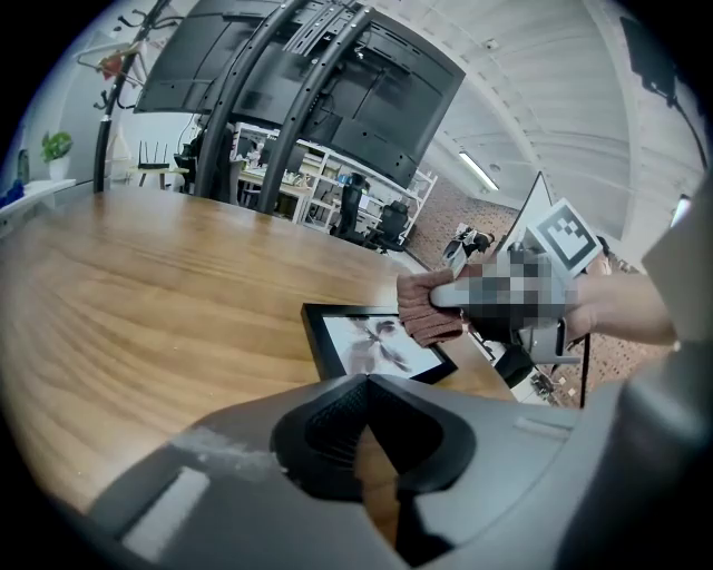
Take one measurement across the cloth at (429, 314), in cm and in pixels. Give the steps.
Real span ≈ 8.5 cm
Endpoints: (421, 274), (435, 343)
Span in pixels = √((435 - 421)² + (343 - 274)²) = 70 px
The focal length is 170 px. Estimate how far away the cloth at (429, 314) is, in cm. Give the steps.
Distance from the camera = focal length · real span / span in pixels = 170 · 8.5 / 70 = 20.6 cm
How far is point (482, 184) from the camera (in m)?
3.183
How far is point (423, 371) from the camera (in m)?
0.153
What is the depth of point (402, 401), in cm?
7.1
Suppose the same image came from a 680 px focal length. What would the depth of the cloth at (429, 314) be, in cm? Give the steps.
Distance from the camera = focal length · real span / span in pixels = 680 · 8.5 / 70 = 82.6 cm
